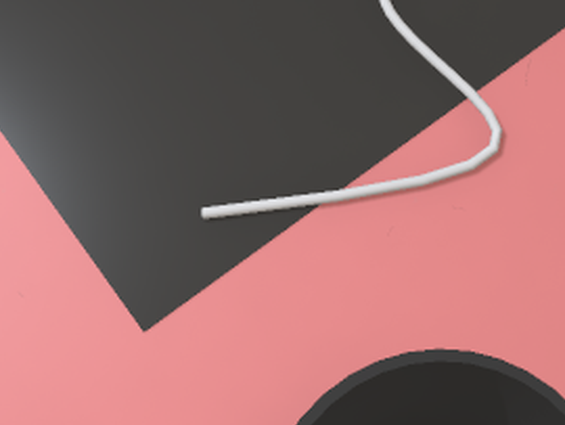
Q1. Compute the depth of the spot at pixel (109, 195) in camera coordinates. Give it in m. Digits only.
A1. 0.348

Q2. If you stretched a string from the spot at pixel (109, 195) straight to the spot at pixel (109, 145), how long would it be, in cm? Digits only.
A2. 2.0

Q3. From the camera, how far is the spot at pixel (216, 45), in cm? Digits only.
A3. 36.4

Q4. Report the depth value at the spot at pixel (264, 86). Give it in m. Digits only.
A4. 0.358

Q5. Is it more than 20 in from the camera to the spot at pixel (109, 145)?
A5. no

